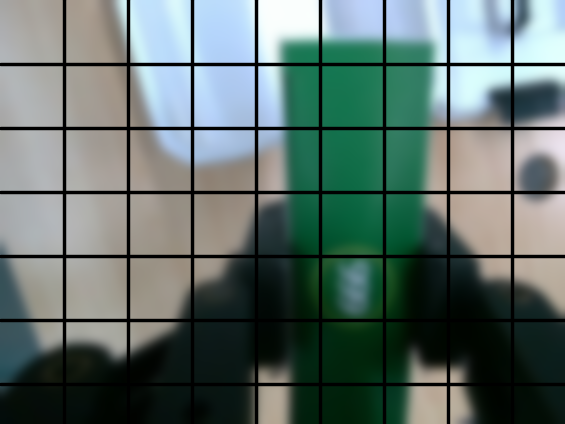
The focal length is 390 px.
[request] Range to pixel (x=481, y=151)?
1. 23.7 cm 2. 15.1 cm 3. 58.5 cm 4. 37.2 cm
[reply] 4
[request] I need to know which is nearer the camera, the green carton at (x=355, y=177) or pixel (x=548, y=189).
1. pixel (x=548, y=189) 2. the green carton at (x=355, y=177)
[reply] 2
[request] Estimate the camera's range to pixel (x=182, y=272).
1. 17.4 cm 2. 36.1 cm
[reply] 2
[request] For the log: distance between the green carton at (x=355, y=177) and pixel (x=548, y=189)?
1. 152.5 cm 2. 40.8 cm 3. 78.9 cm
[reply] 2
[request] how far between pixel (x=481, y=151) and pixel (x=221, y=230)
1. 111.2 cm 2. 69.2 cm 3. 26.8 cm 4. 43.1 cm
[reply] 3
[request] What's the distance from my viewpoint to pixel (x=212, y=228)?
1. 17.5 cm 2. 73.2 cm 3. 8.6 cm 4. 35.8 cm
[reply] 4
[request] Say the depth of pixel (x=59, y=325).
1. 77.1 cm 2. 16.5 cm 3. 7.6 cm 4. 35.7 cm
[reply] 4
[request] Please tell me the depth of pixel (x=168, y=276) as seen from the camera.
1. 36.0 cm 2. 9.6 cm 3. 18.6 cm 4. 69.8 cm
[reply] 1
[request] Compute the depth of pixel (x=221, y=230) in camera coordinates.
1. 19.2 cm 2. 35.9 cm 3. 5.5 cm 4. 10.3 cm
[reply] 2
